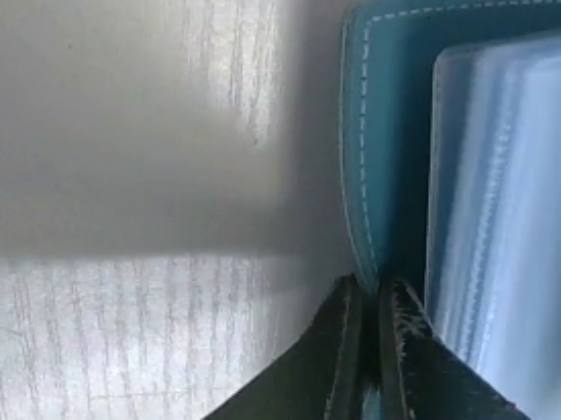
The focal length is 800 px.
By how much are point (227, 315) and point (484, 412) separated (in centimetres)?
7.6

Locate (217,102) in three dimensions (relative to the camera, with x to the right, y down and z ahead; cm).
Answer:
(-1.0, -1.7, 12.9)

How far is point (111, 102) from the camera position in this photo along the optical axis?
12.3cm

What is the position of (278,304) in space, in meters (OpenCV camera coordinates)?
(0.000, 0.018, 0.155)

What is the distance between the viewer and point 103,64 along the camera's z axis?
120 mm

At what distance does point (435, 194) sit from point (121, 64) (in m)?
0.05

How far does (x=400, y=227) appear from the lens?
0.14 m

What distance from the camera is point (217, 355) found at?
155 mm

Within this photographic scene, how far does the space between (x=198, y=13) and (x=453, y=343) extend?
68 millimetres

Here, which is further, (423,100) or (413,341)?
(423,100)

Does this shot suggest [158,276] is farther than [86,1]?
Yes

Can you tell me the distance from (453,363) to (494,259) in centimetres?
3.6

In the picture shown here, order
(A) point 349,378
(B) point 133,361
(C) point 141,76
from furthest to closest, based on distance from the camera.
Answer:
(B) point 133,361
(C) point 141,76
(A) point 349,378

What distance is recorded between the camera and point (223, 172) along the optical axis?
136 mm

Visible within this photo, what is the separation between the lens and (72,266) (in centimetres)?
13.4

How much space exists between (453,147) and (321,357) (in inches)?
1.67

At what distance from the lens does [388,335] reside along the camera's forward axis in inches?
4.35

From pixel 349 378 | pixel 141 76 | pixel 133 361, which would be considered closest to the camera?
pixel 349 378

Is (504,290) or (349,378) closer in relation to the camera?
(349,378)

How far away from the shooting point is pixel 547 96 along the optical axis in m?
0.12

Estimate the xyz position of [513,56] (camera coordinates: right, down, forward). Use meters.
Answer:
(0.034, -0.023, 0.115)

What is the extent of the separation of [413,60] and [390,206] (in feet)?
0.08

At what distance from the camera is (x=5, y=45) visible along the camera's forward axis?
0.11 meters
